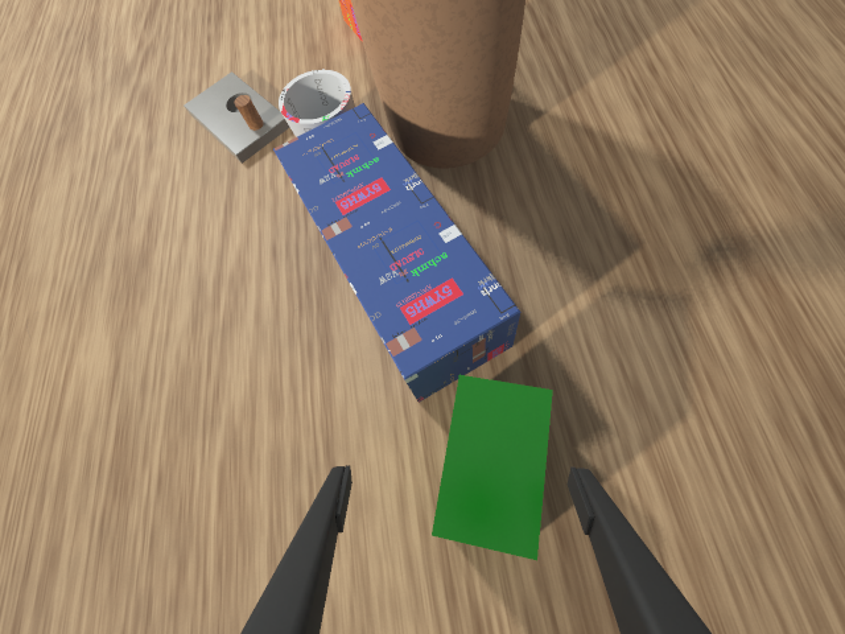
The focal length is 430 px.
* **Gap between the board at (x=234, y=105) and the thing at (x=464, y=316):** 66 millimetres
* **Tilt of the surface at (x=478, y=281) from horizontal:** 0°
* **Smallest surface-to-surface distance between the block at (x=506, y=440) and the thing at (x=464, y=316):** 12 millimetres
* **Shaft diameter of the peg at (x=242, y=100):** 12 millimetres
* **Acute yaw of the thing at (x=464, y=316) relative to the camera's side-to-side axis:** 60°
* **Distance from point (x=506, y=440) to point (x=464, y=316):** 59 millimetres
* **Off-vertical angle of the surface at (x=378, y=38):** 2°
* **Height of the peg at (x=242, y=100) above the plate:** 22 millimetres
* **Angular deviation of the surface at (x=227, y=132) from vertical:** 89°
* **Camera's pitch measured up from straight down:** 24°
